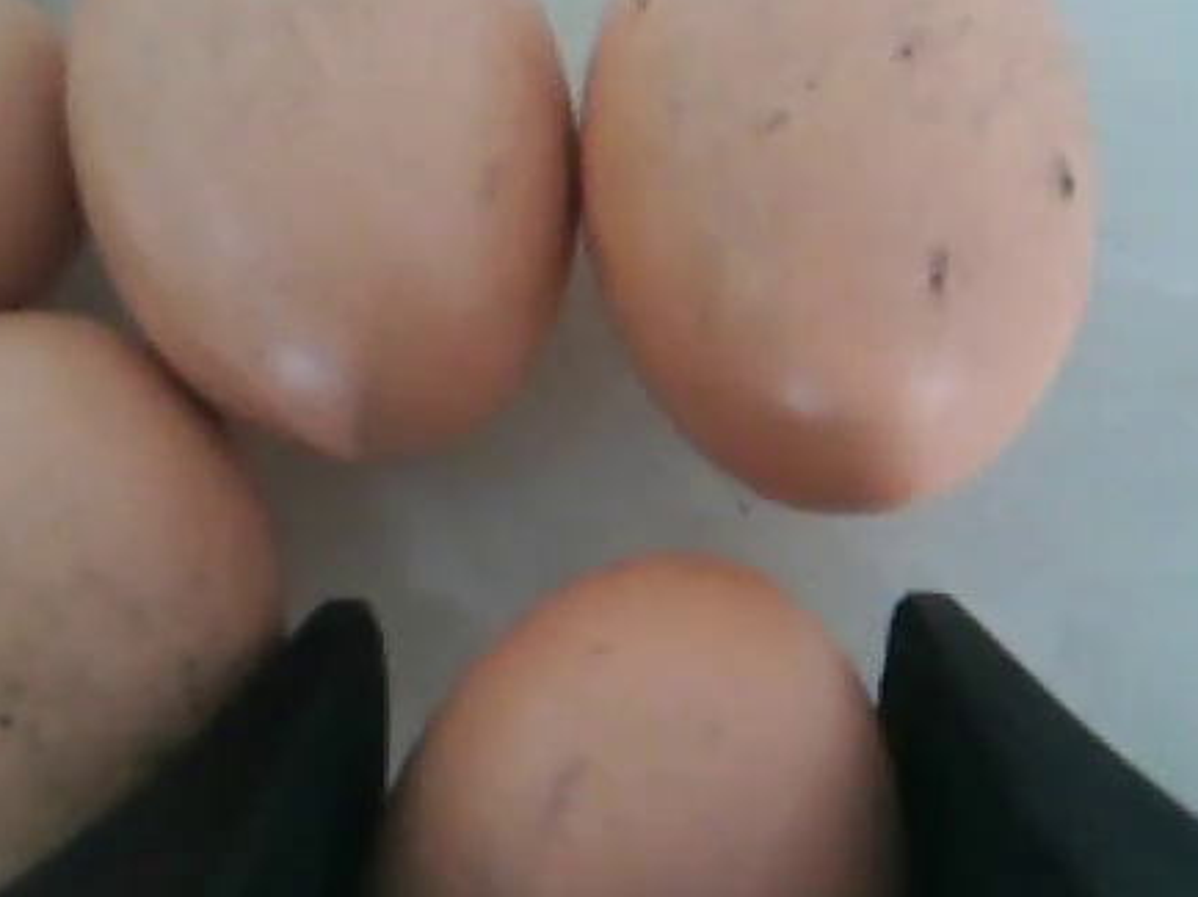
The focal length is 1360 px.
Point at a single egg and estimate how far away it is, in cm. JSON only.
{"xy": [633, 887], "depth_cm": 8.8}
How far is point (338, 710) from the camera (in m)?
0.10
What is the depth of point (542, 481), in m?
0.14
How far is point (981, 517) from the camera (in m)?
0.14
